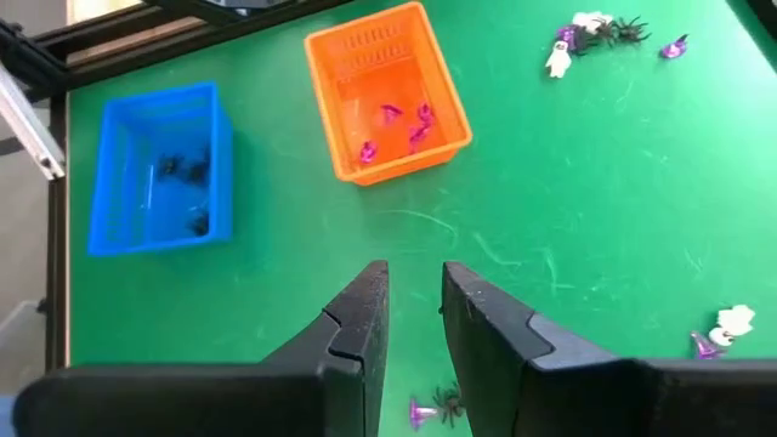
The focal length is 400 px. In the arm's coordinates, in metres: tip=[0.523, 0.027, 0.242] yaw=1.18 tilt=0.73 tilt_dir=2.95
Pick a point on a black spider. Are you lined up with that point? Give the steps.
Black spider: at (446, 398)
Spot straight below the gripper: (448, 336)
Error right in the image ≈ -0.004 m
Error up in the image ≈ -0.047 m
Image right, in the arm's axes = (cos(yaw), sin(yaw)) = (cos(1.18), sin(1.18)) = (0.381, 0.925)
Image up, in the arm's axes = (-sin(yaw), cos(yaw)) = (-0.925, 0.381)
Move = error right * image right + error up * image up = -0.004 * (0.381, 0.925) + (-0.047) * (-0.925, 0.381) = (0.042, -0.022) m
Goal = tip + move = (0.523, 0.027) + (0.042, -0.022) = (0.565, 0.005) m
Distance to move = sqrt(0.042^2 + (-0.022)^2) = 0.047 m
Lined up (within 0.02 m)? 0.047 >= 0.02, so no
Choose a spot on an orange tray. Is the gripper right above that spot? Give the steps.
Orange tray: at (379, 71)
Spot straight below the gripper: (448, 336)
Error right in the image ≈ -0.056 m
Error up in the image ≈ 0.260 m
Image right, in the arm's axes = (cos(yaw), sin(yaw)) = (cos(1.18), sin(1.18)) = (0.381, 0.925)
Image up, in the arm's axes = (-sin(yaw), cos(yaw)) = (-0.925, 0.381)
Move = error right * image right + error up * image up = -0.056 * (0.381, 0.925) + 0.260 * (-0.925, 0.381) = (-0.262, 0.047) m
Goal = tip + move = (0.523, 0.027) + (-0.262, 0.047) = (0.261, 0.074) m
Distance to move = sqrt((-0.262)^2 + 0.047^2) = 0.266 m
Lined up (within 0.02 m)? 0.266 >= 0.02, so no
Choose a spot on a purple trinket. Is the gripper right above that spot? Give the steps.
Purple trinket: at (673, 50)
Spot straight below the gripper: (448, 336)
Error right in the image ≈ 0.225 m
Error up in the image ≈ 0.258 m
Image right, in the arm's axes = (cos(yaw), sin(yaw)) = (cos(1.18), sin(1.18)) = (0.381, 0.925)
Image up, in the arm's axes = (-sin(yaw), cos(yaw)) = (-0.925, 0.381)
Move = error right * image right + error up * image up = 0.225 * (0.381, 0.925) + 0.258 * (-0.925, 0.381) = (-0.153, 0.306) m
Goal = tip + move = (0.523, 0.027) + (-0.153, 0.306) = (0.370, 0.333) m
Distance to move = sqrt((-0.153)^2 + 0.306^2) = 0.342 m
Lined up (within 0.02 m)? 0.342 >= 0.02, so no
